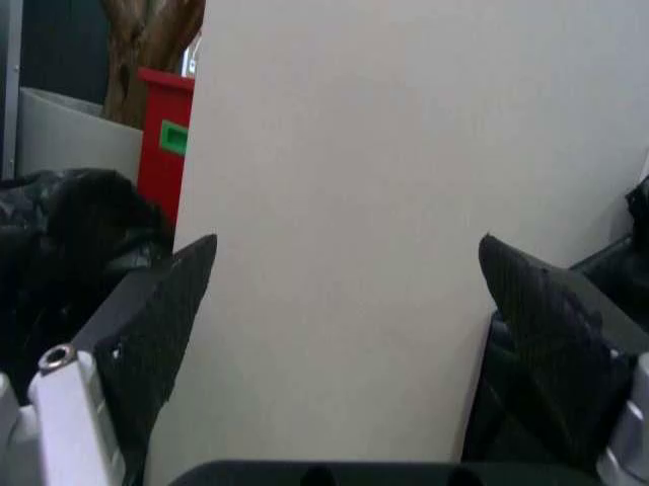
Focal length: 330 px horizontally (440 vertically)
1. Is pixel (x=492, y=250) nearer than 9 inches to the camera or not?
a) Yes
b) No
a
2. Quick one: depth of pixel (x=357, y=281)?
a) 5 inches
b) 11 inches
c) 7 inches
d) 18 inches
d
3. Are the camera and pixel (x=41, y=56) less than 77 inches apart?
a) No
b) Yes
b
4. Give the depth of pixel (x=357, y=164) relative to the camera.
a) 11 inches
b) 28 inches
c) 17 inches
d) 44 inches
c
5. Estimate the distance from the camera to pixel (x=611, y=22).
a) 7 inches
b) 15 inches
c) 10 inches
b
